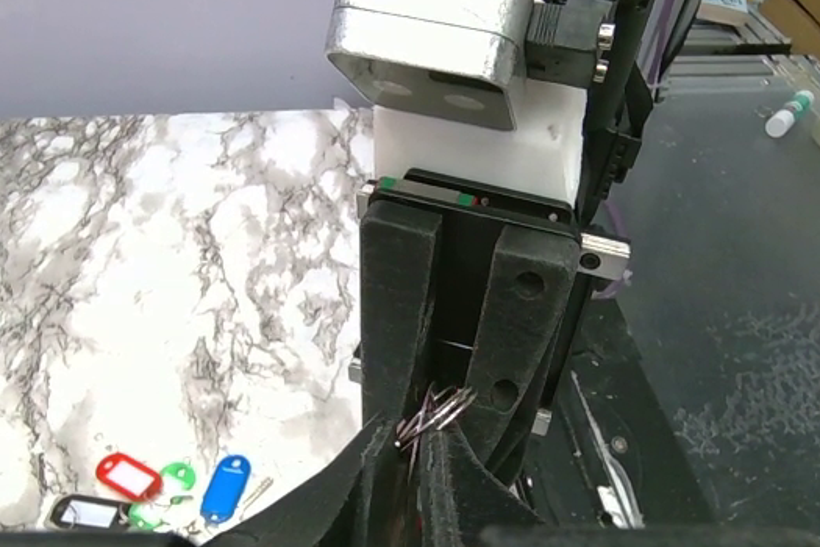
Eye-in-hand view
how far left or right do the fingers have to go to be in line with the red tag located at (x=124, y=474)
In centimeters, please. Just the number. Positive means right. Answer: -19.5
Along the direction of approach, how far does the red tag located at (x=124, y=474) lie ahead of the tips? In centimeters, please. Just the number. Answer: 11.0
